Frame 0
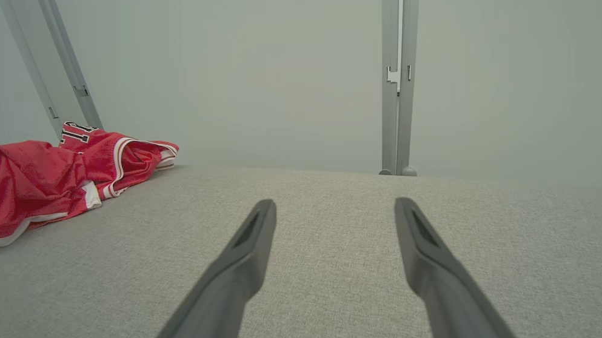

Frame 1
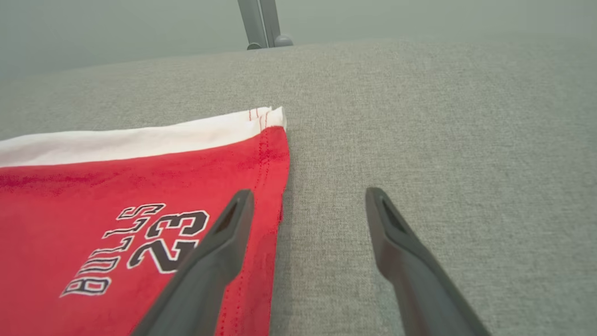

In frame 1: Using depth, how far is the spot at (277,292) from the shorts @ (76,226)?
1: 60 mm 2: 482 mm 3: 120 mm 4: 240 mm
3
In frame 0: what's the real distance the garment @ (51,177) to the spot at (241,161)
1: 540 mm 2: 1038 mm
1
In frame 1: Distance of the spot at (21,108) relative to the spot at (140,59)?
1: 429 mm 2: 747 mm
1
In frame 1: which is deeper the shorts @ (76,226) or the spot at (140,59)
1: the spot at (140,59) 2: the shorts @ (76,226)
1
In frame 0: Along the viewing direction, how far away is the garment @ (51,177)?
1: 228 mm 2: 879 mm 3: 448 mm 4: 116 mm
3
